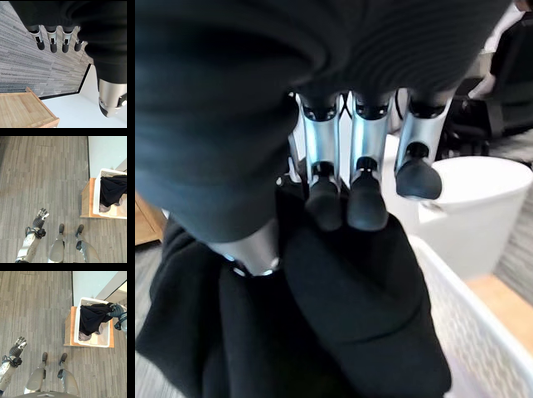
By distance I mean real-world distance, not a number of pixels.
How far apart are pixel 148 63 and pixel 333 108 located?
0.263 ft

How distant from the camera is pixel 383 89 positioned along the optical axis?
82 millimetres

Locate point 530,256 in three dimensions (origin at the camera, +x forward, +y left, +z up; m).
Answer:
(1.007, -0.749, -0.221)

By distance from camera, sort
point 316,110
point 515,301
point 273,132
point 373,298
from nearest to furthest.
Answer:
point 273,132 → point 373,298 → point 316,110 → point 515,301

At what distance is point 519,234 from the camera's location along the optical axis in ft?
3.673

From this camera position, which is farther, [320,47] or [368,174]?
[368,174]

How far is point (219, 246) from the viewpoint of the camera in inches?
2.94

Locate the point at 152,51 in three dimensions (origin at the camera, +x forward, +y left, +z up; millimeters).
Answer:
(43, 29, 24)

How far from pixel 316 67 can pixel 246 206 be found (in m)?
0.037

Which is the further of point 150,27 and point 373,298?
point 373,298

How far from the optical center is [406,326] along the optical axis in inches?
3.70

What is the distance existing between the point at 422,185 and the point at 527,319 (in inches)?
36.41

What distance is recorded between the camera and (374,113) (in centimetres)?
11.3

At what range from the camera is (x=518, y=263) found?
986mm

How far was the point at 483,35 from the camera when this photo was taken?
0.071m

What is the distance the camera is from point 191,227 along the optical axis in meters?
0.068

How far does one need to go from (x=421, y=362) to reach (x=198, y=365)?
84 millimetres

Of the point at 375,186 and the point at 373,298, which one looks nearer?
the point at 373,298

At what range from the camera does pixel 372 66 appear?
7.3 cm

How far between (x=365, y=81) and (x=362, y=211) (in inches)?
1.84

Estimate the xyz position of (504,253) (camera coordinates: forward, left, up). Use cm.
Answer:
(104.0, -67.2, -21.5)

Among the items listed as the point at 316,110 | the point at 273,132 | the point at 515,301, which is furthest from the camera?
the point at 515,301
